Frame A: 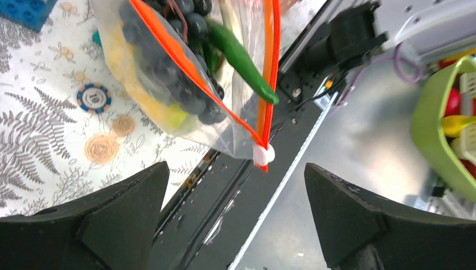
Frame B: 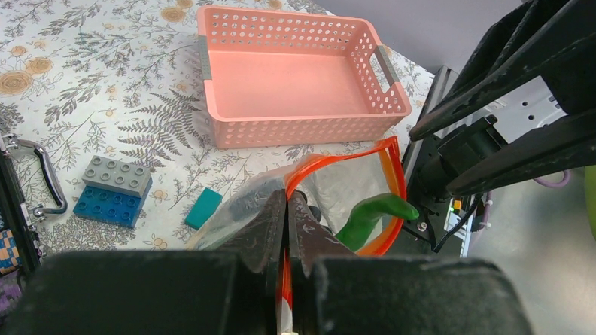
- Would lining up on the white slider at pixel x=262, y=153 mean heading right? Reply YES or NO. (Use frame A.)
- YES
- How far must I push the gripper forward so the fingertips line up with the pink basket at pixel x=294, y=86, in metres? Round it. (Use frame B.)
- Only counting the approach direction, the pink basket at pixel x=294, y=86 is forward of the fingertip plane by 0.37 metres.
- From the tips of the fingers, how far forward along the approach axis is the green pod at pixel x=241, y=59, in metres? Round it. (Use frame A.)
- Looking down the gripper's axis, the fingertips are behind the green pod at pixel x=241, y=59 by 0.07 metres.
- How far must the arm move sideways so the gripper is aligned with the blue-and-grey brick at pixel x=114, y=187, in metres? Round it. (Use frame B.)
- Seen from the wrist camera, the blue-and-grey brick at pixel x=114, y=187 is offset from the fingertips by 0.20 metres left.
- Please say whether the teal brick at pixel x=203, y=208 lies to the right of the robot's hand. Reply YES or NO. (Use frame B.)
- NO
